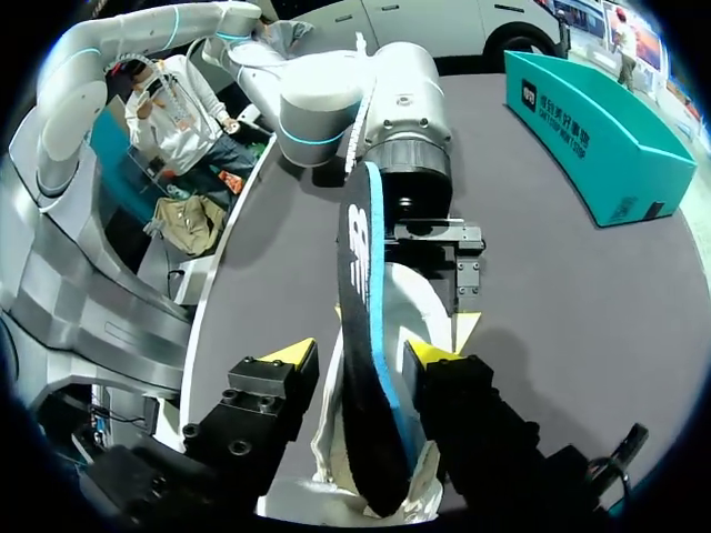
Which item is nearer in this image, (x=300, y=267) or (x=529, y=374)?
(x=529, y=374)

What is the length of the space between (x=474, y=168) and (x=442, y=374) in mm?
325

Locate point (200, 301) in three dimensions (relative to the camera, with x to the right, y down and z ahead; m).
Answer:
(-0.306, 0.086, 0.368)

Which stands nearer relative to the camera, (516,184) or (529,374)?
(529,374)

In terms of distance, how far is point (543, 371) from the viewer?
0.499 feet

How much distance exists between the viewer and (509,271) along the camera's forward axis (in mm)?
218

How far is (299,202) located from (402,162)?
11.30 inches

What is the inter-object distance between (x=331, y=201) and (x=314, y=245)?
8.3 cm

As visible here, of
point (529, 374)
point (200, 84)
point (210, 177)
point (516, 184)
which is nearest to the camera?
point (529, 374)

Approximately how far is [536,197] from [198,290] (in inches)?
38.90

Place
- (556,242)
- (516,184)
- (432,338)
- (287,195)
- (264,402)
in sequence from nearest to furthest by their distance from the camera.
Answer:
(264,402)
(432,338)
(556,242)
(516,184)
(287,195)

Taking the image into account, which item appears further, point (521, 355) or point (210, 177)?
point (210, 177)

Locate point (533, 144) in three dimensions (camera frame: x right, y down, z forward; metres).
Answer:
(0.304, -0.196, 0.298)

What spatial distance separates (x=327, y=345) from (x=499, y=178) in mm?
319

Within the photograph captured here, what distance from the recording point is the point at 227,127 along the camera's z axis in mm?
920

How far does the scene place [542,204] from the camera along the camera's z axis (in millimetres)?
240

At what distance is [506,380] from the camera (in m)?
0.164

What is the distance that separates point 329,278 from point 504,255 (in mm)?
209

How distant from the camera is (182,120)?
29.21 inches

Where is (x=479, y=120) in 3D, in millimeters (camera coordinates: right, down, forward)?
(237, -272, 373)

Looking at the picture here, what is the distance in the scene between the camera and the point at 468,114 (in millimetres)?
394

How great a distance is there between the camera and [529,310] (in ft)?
0.619

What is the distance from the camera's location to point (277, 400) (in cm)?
6.7
